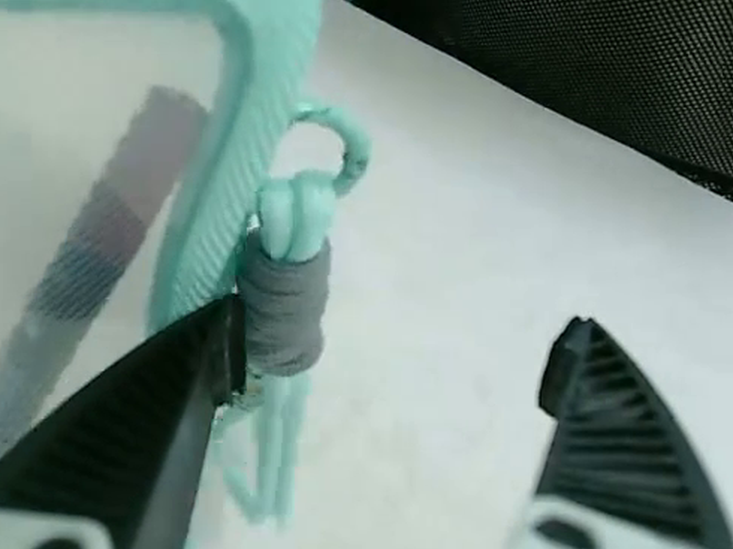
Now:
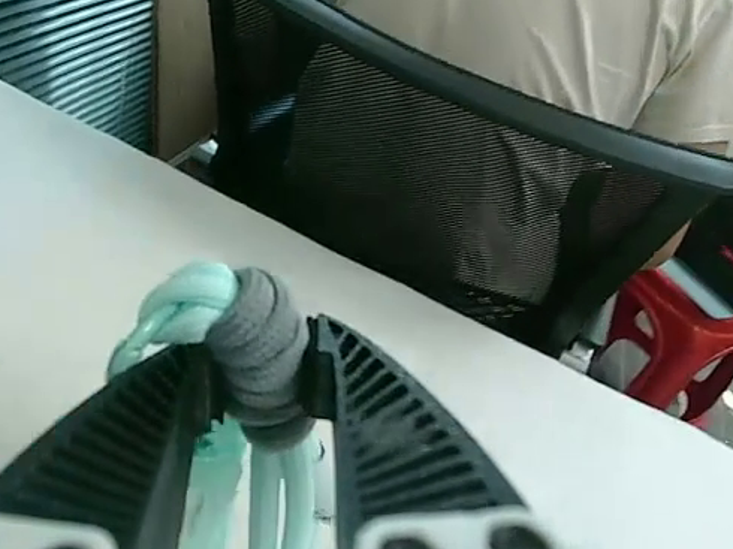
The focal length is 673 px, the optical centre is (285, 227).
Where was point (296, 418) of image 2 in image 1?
on the gripper
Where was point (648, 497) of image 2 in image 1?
out of view
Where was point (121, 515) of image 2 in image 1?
on the gripper
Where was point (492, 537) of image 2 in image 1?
on the gripper
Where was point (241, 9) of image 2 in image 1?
out of view
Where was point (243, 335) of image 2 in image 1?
moved
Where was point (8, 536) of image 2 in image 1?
on the gripper
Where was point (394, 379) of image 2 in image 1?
on the gripper
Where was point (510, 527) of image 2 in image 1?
on the gripper
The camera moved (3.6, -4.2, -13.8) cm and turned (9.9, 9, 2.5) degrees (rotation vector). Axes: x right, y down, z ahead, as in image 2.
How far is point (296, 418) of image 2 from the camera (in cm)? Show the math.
Same point in image 1: it moves with the camera, so can't triangulate
Depth: about 13.4 cm
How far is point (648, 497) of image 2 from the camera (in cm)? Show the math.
Same point in image 1: out of view, so can't triangulate
Depth: about 46.8 cm
